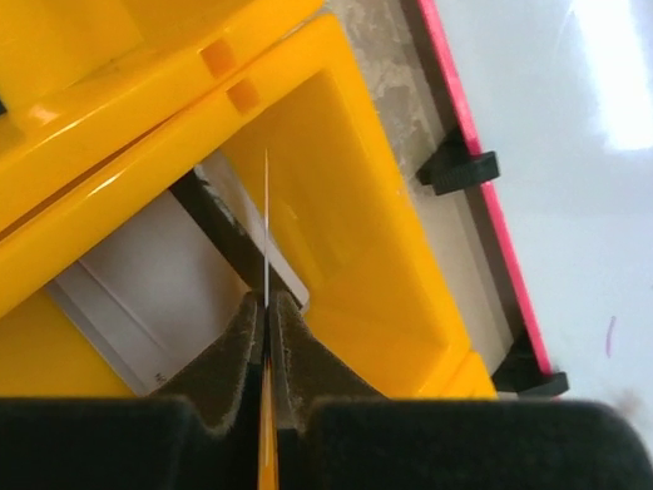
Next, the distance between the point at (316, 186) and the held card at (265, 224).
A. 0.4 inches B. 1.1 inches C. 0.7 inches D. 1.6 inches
D. 1.6 inches
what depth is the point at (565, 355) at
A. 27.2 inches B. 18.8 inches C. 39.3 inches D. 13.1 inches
D. 13.1 inches
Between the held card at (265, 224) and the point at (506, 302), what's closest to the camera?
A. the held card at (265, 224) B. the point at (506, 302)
A. the held card at (265, 224)
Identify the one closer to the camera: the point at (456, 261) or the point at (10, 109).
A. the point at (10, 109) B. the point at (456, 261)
A. the point at (10, 109)
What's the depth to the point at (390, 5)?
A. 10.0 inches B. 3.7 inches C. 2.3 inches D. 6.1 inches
A. 10.0 inches
